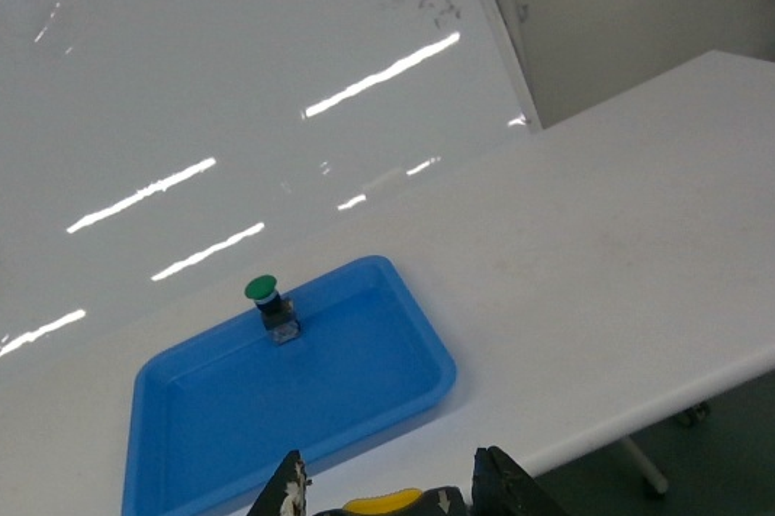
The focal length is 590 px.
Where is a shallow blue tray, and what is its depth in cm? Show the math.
Position in the image: (228, 400)
Edges: (127, 454), (426, 319)
Apparent size = √((426 - 127)² + (454 - 319)²) = 328 px
Physical size ≈ 32.1 cm
Distance from the camera = focal length · physical size / apparent size = 590 · 32.1 / 328 = 57.7 cm
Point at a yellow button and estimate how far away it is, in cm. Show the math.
Position in the image: (392, 502)
Edges: (346, 511), (419, 497)
Apparent size = √((419 - 346)² + (511 - 497)²) = 74 px
Physical size ≈ 1.2 cm
Distance from the camera = focal length · physical size / apparent size = 590 · 1.2 / 74 = 9.6 cm
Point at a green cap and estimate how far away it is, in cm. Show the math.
Position in the image: (263, 284)
Edges: (245, 295), (276, 280)
Apparent size = √((276 - 245)² + (295 - 280)²) = 34 px
Physical size ≈ 3.7 cm
Distance from the camera = focal length · physical size / apparent size = 590 · 3.7 / 34 = 64.2 cm
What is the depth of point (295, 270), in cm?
78.7
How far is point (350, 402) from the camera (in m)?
0.555
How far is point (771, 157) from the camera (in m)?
0.603
